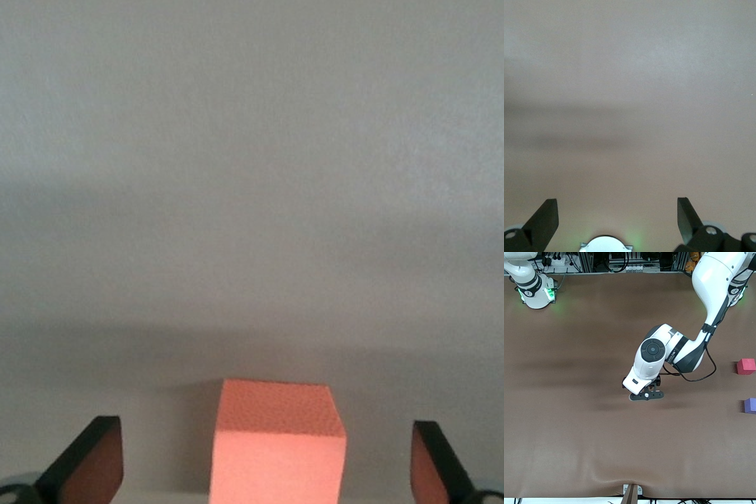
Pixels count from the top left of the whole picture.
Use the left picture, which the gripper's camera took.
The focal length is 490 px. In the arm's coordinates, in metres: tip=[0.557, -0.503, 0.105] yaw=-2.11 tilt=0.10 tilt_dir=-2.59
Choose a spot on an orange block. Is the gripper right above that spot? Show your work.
Orange block: at (276, 484)
Going straight down, the gripper lands at: (262, 348)
Gap right in the picture ~ 0.004 m
Gap up in the picture ~ -0.047 m
Picture right, in the arm's axes = (cos(yaw), sin(yaw)) = (cos(-2.11), sin(-2.11)) = (-0.513, -0.858)
Picture up, in the arm's axes = (-sin(yaw), cos(yaw)) = (0.858, -0.513)
Move = gap right * picture right + gap up * picture up = 0.004 * (-0.513, -0.858) + (-0.047) * (0.858, -0.513) = (-0.042, 0.021) m
Goal = tip + move = (0.557, -0.503) + (-0.042, 0.021) = (0.515, -0.482) m
Length of the move = sqrt((-0.042)**2 + 0.021**2) = 0.047 m
Lined up (within 0.02 m)? 0.047 >= 0.02, so no
